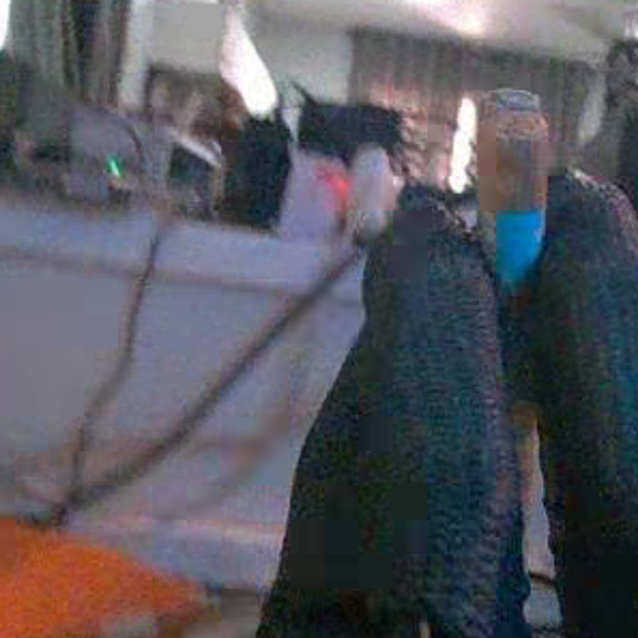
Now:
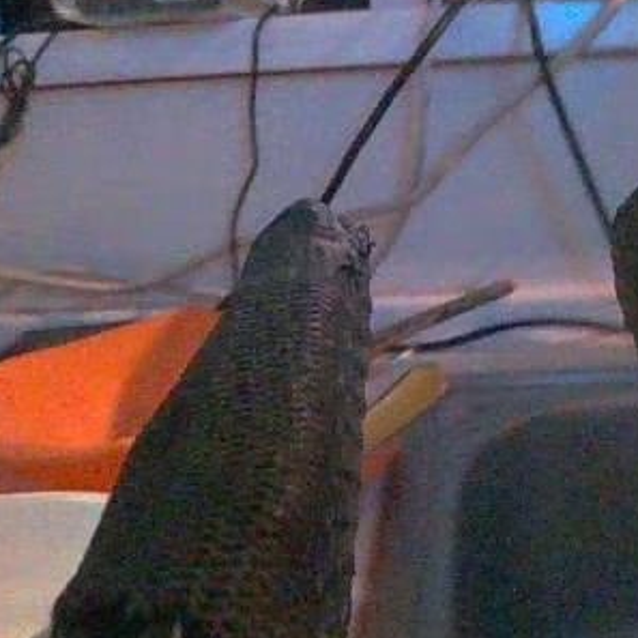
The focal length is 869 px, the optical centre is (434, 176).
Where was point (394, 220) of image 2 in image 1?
[247, 457]
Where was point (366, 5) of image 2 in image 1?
[275, 229]
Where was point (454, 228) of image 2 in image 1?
hidden
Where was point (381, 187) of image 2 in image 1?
[249, 418]
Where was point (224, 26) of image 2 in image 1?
[127, 220]
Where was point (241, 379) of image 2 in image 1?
on the gripper
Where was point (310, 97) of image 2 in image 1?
[197, 310]
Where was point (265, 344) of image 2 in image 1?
on the gripper
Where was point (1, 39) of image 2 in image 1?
out of view
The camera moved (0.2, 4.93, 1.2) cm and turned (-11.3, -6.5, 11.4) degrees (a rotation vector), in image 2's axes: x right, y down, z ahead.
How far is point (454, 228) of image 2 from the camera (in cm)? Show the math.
In image 1: hidden, so can't triangulate
Depth by eye ≈ 58.2 cm
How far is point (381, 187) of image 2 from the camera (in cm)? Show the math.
In image 1: (249, 418)
Lens distortion: small
Without the rotation = (249, 418) rotated by (11.3, 6.5, -11.4) degrees = (387, 260)
Shift in y = 260 − 187 = 73 px
Pixels from centre = 260 − 176 = 84 px
Depth = (focal length × move down − pixels from centre × move ahead) ÷ shift = (869 × 4.93 − 84 × 1.2) ÷ 73 = (4284.17 − 100.8) ÷ 73 = 4183.37 ÷ 73 = 57.3 cm
